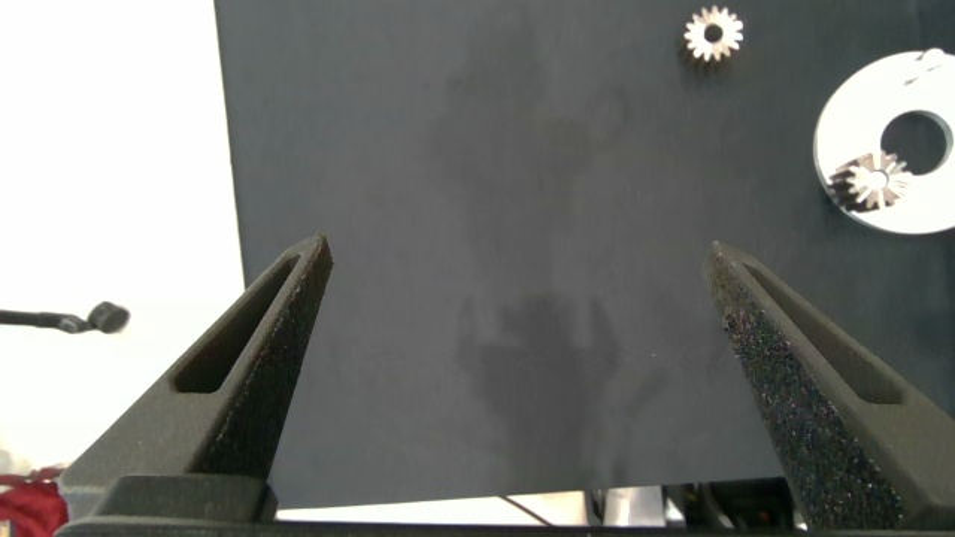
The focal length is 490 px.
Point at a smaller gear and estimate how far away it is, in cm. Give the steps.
Location: (714, 30)
Edge pixels: (685, 41), (741, 27)
Apparent size = √((741 − 685)² + (41 − 27)²) = 58 px
Physical size ≈ 4.3 cm
Distance = focal length × physical size / apparent size = 490 × 4.3 / 58 = 36.3 cm
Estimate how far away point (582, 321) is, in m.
0.41
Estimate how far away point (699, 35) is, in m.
0.38
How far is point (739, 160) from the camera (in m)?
0.40
